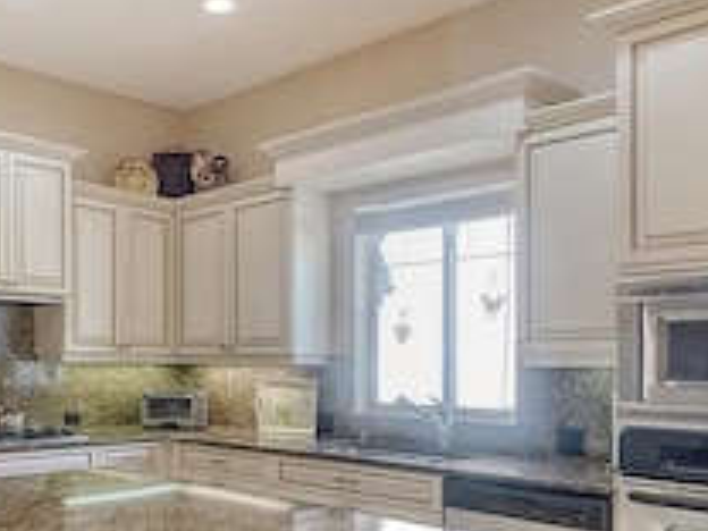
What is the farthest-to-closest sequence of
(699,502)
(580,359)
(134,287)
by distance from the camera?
1. (134,287)
2. (580,359)
3. (699,502)

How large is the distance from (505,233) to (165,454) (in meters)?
2.15

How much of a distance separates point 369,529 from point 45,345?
125 inches

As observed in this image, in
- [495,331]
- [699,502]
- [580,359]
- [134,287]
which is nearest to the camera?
[699,502]

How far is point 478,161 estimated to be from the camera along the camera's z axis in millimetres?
4099

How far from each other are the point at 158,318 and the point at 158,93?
1504 millimetres

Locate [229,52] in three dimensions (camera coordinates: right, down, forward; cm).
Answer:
(-76, -119, 472)

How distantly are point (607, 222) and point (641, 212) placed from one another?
1.33 feet

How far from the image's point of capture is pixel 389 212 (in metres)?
4.48

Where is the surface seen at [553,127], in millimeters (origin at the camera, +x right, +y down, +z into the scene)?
(726, -514, 3491)

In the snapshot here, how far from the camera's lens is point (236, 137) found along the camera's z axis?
539 centimetres

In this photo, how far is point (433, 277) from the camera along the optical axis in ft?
14.2

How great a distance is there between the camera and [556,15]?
3.98 meters

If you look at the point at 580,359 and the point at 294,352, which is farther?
the point at 294,352

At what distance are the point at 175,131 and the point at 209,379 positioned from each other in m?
1.75

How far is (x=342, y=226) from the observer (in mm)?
4645

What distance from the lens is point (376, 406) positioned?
4460 mm

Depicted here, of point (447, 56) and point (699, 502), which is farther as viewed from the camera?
point (447, 56)

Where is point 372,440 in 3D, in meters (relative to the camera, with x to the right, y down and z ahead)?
(0.06, 0.95, 4.32)

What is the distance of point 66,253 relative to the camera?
4.35 metres

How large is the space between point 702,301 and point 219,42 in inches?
113

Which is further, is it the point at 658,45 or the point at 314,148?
the point at 314,148

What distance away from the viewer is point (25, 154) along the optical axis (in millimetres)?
4216
